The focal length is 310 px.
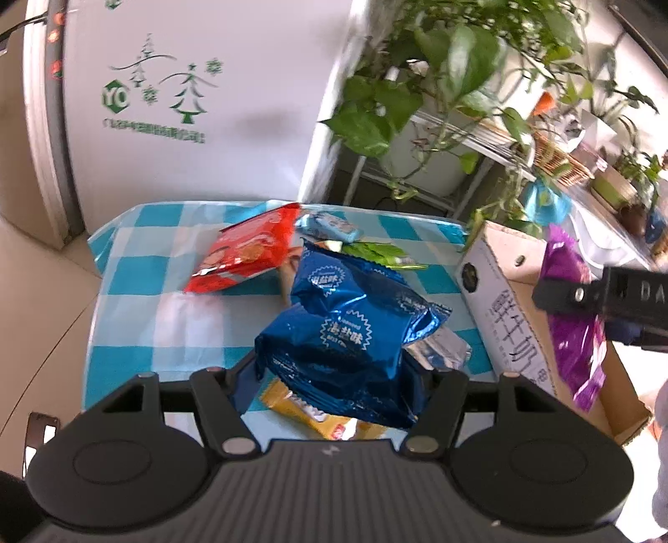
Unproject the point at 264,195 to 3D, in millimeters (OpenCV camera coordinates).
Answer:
(-92, -120, 418)

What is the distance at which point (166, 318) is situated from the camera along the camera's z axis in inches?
9.18

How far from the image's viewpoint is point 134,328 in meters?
0.217

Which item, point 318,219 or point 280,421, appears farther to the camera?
point 318,219

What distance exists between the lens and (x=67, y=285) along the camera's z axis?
0.511 metres

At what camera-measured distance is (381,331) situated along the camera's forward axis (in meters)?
0.111

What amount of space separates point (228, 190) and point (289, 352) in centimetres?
36.7

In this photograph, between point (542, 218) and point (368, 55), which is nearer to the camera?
point (368, 55)

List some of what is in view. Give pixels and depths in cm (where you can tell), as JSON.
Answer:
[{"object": "light blue packet", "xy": [334, 226], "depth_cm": 36.4}, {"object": "yellow packet", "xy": [308, 412]}, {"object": "white fridge", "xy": [188, 104], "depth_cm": 33.9}, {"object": "red bag", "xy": [246, 251], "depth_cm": 24.0}, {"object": "checked table", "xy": [137, 288], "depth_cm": 24.6}, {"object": "blue foil snack bag", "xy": [346, 329], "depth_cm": 11.4}]

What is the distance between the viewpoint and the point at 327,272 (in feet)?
0.467

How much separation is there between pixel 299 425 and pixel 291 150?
314 mm

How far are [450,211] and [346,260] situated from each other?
1.937 feet

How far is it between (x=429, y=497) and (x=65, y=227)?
0.845 meters

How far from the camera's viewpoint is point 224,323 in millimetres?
247

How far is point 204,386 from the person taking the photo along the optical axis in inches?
3.25

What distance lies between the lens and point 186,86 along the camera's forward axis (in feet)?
1.051

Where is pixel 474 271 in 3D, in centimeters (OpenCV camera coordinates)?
(17.0, -1.1, 34.1)

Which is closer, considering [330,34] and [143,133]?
[330,34]
